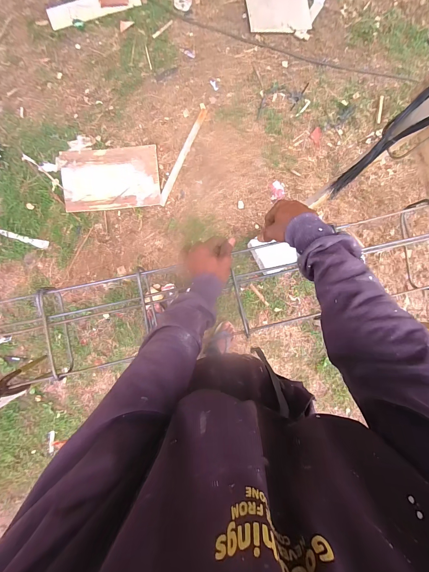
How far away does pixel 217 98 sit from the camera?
4.572ft

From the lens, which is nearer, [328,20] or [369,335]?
[369,335]

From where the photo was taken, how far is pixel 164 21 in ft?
4.55

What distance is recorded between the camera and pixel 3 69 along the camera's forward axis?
1.35 m

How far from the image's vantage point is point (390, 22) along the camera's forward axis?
4.901 feet

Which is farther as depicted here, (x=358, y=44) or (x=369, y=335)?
(x=358, y=44)

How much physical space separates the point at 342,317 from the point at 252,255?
104.3 cm

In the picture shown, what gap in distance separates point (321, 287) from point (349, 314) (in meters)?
0.06

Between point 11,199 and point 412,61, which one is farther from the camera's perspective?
point 412,61

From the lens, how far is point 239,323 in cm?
133.2

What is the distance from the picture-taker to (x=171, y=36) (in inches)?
55.05

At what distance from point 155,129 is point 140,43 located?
474mm

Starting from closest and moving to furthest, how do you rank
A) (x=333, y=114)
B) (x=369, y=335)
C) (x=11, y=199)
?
(x=369, y=335)
(x=11, y=199)
(x=333, y=114)

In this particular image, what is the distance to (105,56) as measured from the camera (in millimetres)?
1364

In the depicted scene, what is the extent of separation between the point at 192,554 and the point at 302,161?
1567 mm

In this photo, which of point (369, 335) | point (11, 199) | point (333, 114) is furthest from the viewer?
point (333, 114)

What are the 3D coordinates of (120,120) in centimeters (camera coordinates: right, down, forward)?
(-48.4, -84.9, 135.6)

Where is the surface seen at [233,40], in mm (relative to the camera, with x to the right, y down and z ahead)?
(101, -1315, 1416)

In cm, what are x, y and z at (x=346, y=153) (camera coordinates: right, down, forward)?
(72.5, -72.9, 145.1)

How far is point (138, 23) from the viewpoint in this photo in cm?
138.0

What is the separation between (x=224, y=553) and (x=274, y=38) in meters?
1.98

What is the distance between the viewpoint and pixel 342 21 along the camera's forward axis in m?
1.48

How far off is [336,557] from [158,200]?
1381mm
